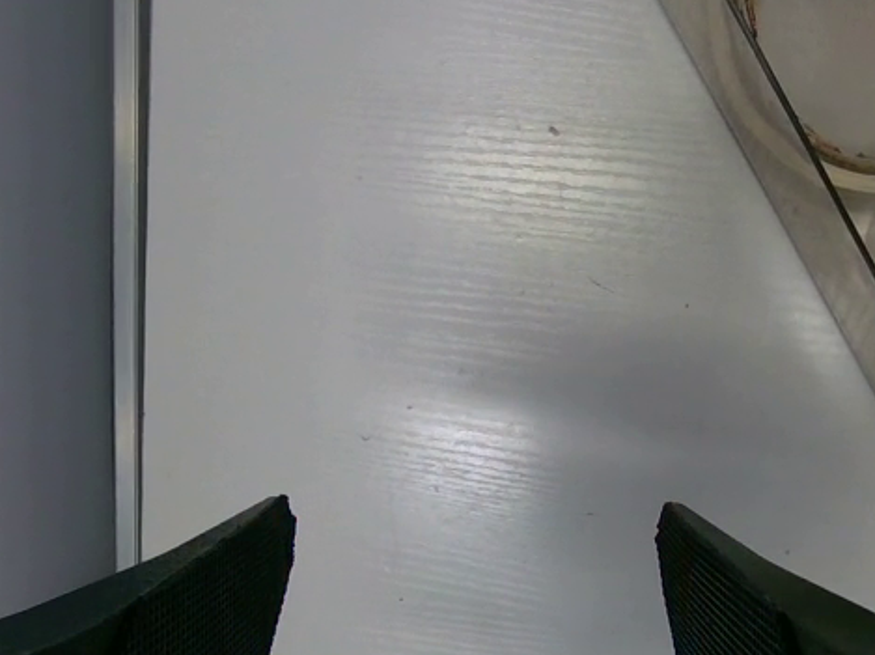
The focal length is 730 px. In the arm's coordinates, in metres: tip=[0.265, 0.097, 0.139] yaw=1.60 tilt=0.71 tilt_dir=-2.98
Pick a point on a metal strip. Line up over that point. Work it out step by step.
Metal strip: at (127, 254)
Spot straight below the gripper: (525, 414)
Error right in the image: about -0.157 m
Error up in the image: about 0.059 m
Image right, in the arm's axes = (cos(yaw), sin(yaw)) = (cos(1.60), sin(1.60)) = (-0.029, 1.000)
Image up, in the arm's axes = (-sin(yaw), cos(yaw)) = (-1.000, -0.029)
Move = error right * image right + error up * image up = -0.157 * (-0.029, 1.000) + 0.059 * (-1.000, -0.029) = (-0.054, -0.159) m
Goal = tip + move = (0.265, 0.097) + (-0.054, -0.159) = (0.211, -0.062) m
Length of the move = sqrt((-0.054)^2 + (-0.159)^2) = 0.168 m
Lined up before the move (within 0.02 m)? 0.168 >= 0.02, so no
